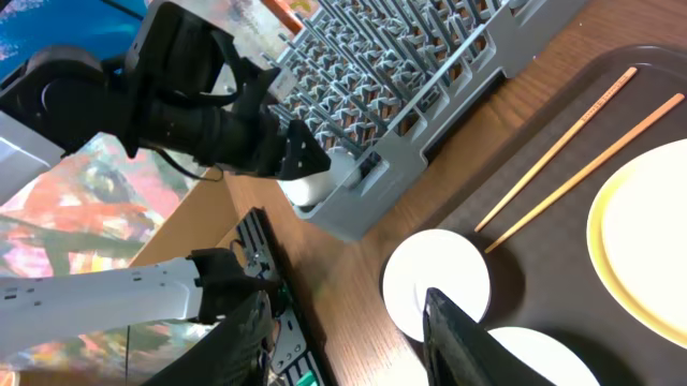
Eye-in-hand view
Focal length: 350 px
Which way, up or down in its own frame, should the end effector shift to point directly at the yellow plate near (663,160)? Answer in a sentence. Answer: For pointing at the yellow plate near (663,160), the required vertical shift in the gripper's own frame is down.
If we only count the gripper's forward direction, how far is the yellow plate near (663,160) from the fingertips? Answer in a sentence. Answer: Counting only the direction the gripper points, the yellow plate is ahead of the jaw tips by 22.9 cm.
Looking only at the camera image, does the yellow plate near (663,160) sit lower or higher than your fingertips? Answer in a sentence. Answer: The yellow plate near (663,160) is higher in the camera image.
